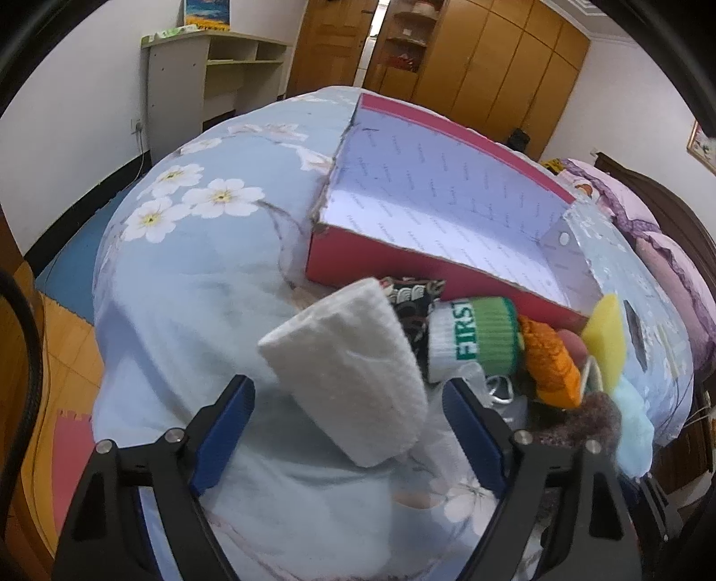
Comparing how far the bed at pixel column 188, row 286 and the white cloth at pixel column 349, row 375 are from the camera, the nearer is the white cloth.
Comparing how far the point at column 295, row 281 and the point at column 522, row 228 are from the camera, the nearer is the point at column 295, row 281.
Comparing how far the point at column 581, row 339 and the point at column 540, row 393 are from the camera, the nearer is the point at column 540, row 393.
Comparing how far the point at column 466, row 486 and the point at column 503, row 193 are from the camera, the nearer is the point at column 466, row 486.
